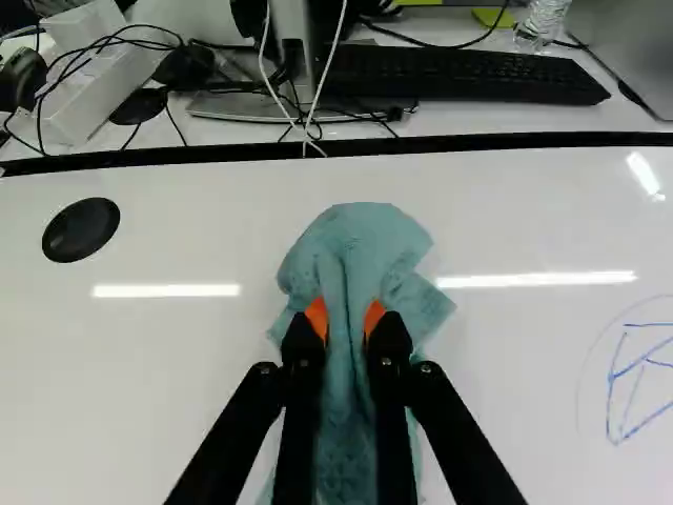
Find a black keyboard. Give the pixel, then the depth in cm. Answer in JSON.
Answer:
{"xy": [463, 75], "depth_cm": 36.4}

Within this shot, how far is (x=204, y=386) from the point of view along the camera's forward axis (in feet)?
0.719

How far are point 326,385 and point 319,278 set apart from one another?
57 millimetres

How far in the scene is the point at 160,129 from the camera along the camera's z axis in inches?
14.05

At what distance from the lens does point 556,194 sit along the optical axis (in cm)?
31.5

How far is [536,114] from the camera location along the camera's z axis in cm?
37.6

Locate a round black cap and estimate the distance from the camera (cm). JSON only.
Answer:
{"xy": [83, 228], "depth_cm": 28.5}

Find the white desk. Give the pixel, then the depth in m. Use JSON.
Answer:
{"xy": [159, 368], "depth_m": 0.225}

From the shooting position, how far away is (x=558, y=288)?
26.0 centimetres

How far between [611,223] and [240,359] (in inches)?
17.43

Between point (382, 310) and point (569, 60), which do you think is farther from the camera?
point (569, 60)

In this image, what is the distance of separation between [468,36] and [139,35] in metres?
0.575

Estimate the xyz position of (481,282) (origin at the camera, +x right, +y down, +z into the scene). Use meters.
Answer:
(0.142, 0.022, 0.263)

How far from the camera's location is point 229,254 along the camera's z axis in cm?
27.6

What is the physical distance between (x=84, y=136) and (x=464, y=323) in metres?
0.546

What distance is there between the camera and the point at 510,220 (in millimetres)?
297

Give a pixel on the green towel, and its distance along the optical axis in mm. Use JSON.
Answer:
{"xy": [351, 247], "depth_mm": 153}

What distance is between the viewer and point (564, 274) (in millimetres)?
267

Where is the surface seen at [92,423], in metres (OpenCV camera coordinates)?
(-0.215, 0.137, 0.205)

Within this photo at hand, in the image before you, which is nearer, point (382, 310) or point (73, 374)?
point (382, 310)

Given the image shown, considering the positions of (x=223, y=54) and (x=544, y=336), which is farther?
(x=223, y=54)
